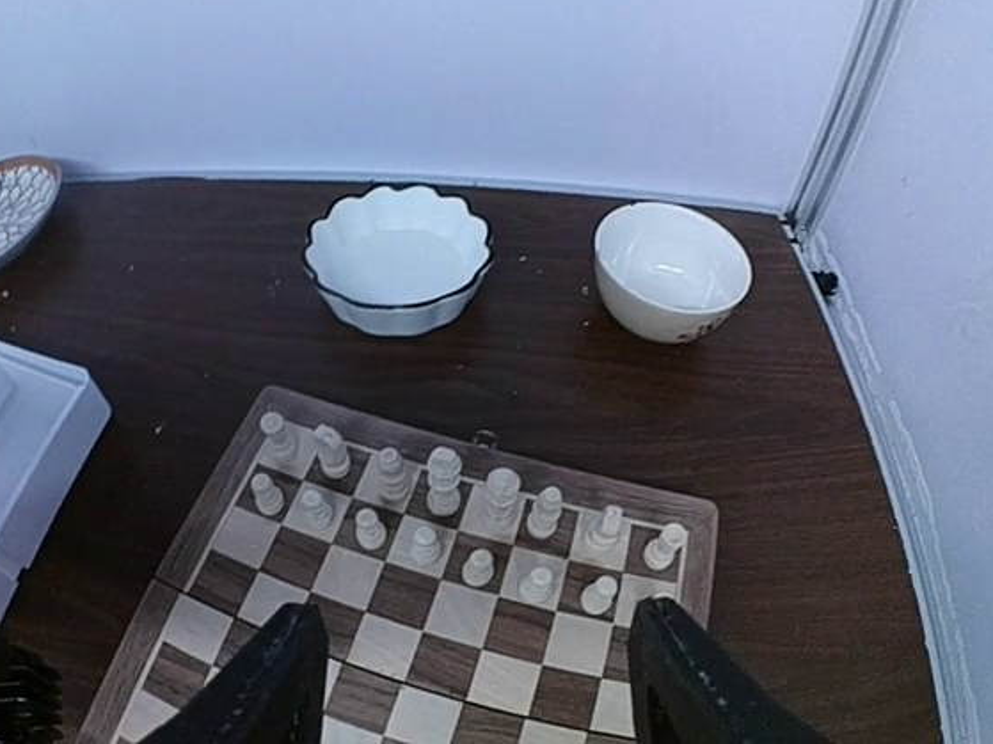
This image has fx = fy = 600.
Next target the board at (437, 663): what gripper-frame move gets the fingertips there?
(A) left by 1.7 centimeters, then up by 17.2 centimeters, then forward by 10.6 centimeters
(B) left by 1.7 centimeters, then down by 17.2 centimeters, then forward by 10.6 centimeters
(B) left by 1.7 centimeters, then down by 17.2 centimeters, then forward by 10.6 centimeters
